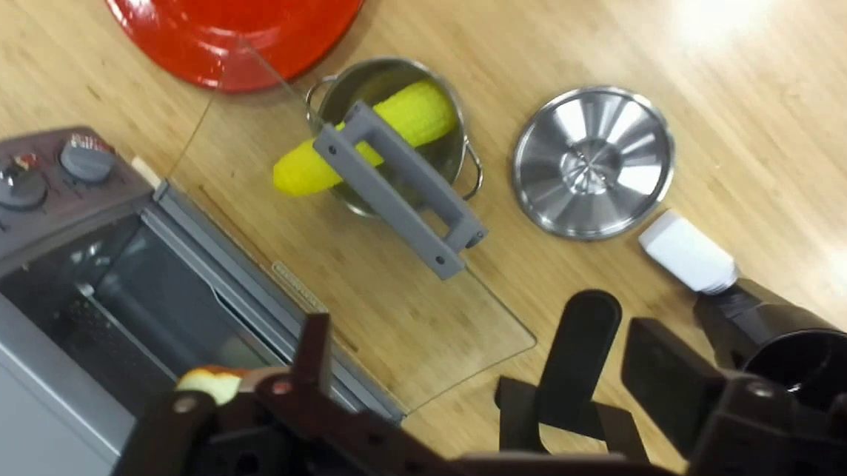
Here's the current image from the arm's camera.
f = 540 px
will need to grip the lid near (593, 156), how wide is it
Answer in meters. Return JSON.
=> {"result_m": 0.119}
